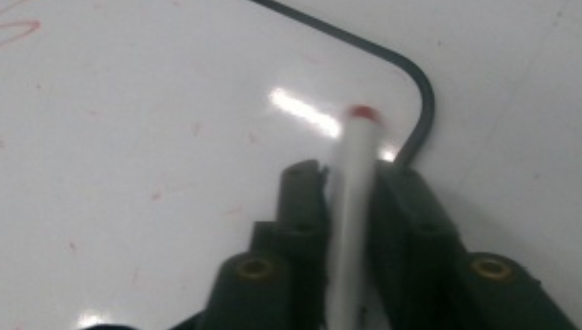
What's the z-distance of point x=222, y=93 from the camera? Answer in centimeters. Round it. 14cm
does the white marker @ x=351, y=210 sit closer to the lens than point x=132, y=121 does yes
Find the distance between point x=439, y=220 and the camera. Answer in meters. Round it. 0.08m
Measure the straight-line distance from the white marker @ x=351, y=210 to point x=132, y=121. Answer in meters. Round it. 0.08m
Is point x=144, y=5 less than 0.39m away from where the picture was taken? yes
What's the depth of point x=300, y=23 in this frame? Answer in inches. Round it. 6in
